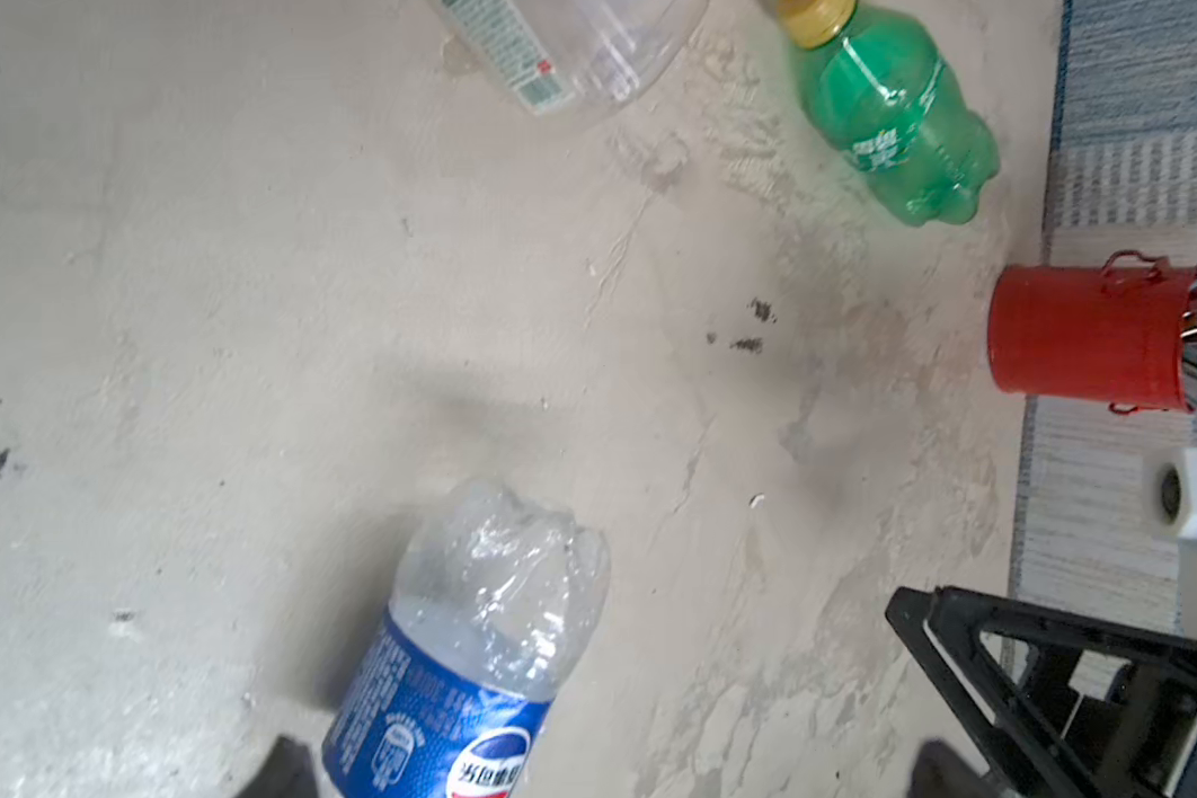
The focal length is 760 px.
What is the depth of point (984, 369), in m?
0.55
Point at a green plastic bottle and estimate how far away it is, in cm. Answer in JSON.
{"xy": [876, 81], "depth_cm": 34.3}
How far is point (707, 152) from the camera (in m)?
0.34
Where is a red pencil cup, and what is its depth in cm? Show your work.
Location: (1079, 326)
Edge pixels: (1088, 399), (1092, 270)
Span in the image = √((1092 - 1088)² + (399 - 270)²) = 129 px
True span ≈ 8.2 cm
Distance from the camera = focal length · true span / span in the image = 760 · 8.2 / 129 = 48.3 cm
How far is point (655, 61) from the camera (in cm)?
22.6
